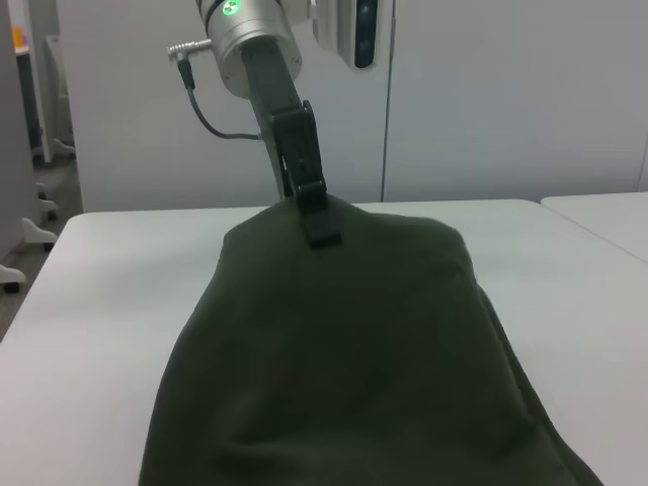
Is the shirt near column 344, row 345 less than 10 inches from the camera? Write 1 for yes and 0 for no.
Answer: 0
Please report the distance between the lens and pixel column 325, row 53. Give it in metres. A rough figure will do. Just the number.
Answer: 0.78
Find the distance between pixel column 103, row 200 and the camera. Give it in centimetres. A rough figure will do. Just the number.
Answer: 81
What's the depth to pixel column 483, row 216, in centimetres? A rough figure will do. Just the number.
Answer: 77
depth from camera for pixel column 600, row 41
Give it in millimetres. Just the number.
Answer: 833
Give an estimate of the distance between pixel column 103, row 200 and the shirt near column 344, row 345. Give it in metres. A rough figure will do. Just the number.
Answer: 0.57
